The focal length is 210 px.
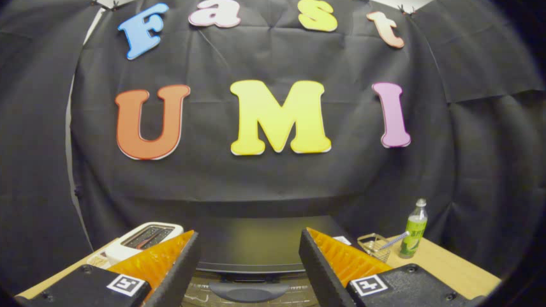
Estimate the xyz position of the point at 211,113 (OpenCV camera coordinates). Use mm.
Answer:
(-208, -156, 680)

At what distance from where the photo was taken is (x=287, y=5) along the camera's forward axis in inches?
30.18

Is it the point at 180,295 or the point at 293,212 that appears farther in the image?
the point at 293,212

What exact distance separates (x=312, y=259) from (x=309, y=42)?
90.3 centimetres

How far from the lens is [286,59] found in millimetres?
746

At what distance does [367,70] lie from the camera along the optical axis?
766 mm

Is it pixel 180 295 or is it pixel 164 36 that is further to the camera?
pixel 164 36

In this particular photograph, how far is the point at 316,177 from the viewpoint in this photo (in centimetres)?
68.0

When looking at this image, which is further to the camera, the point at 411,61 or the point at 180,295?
the point at 411,61

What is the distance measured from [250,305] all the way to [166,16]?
1241mm

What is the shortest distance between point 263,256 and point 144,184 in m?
0.540

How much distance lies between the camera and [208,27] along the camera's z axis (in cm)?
71.8

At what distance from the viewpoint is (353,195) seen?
0.689 metres

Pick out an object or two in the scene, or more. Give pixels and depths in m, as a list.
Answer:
- green bottle (414,232): 0.421 m

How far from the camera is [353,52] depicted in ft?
2.542

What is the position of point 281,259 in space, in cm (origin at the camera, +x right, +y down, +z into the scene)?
(1.7, 18.1, 27.6)

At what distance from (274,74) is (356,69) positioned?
0.354 metres

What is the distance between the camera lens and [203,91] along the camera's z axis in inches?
27.19
